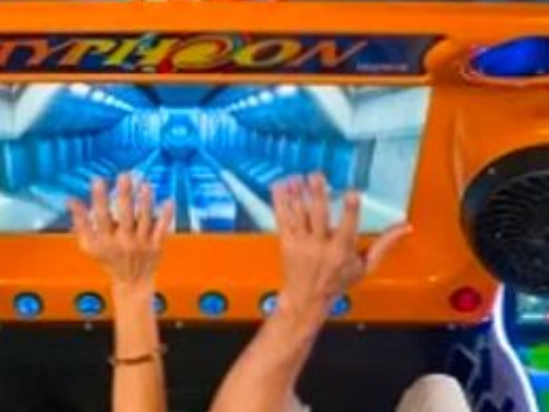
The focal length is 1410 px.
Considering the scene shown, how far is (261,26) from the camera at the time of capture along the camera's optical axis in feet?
5.75

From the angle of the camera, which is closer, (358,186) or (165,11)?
(165,11)

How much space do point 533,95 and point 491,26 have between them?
40 cm

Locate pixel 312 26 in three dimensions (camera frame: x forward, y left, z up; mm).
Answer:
(1754, -45, 218)

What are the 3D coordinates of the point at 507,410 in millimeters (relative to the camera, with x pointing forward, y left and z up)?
(2771, -453, -399)

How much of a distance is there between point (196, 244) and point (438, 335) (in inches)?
23.7

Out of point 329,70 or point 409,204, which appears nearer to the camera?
point 329,70

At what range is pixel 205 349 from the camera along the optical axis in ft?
9.57

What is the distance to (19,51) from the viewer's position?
188 cm

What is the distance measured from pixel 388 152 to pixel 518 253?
431mm

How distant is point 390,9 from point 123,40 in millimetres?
341

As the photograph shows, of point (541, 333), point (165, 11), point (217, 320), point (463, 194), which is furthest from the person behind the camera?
point (541, 333)

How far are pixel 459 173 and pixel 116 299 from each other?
2.22 ft

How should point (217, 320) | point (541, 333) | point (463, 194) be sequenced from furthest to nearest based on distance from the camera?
point (541, 333), point (217, 320), point (463, 194)

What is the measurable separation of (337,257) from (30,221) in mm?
1060

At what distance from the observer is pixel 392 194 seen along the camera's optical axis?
8.79 ft

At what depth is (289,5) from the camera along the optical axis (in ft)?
5.73

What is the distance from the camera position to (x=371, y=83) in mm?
2021

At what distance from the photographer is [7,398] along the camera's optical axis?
2935 mm

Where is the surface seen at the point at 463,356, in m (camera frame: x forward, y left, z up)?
(2.93, -0.39, -0.31)

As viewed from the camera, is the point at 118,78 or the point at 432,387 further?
the point at 432,387

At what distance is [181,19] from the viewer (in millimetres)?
1743

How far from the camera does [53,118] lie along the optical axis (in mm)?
2622
